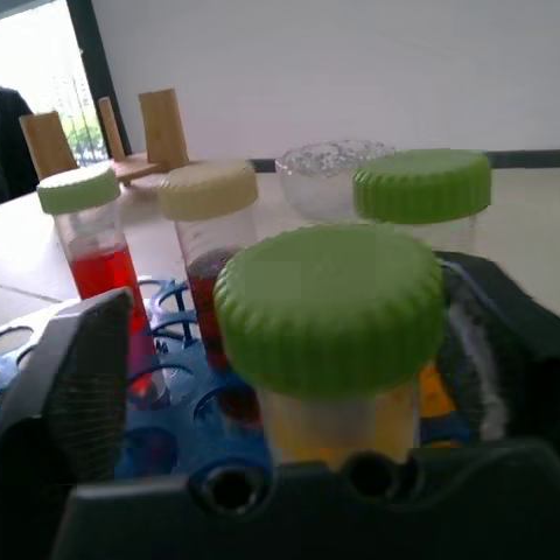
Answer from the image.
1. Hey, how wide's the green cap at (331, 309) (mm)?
34 mm wide.
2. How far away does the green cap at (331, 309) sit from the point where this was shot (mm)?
Depth: 63 mm.
